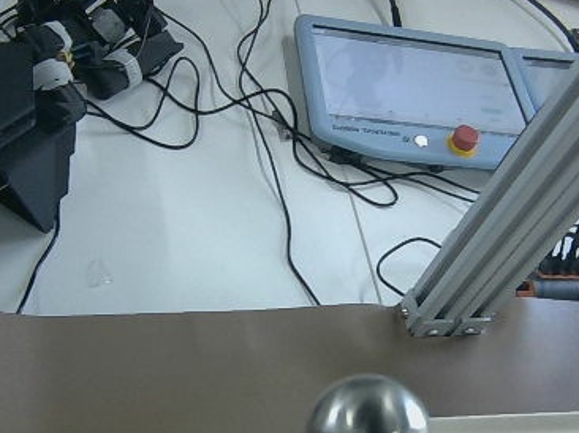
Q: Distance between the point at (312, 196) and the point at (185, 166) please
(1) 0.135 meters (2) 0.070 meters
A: (1) 0.135 meters
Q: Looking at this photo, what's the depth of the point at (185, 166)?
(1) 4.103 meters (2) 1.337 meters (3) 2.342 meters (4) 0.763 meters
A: (4) 0.763 meters
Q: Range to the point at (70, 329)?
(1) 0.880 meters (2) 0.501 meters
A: (2) 0.501 meters
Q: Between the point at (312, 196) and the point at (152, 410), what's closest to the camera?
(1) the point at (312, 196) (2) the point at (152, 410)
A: (2) the point at (152, 410)
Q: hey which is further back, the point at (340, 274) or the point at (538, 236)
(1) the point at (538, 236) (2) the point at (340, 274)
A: (2) the point at (340, 274)
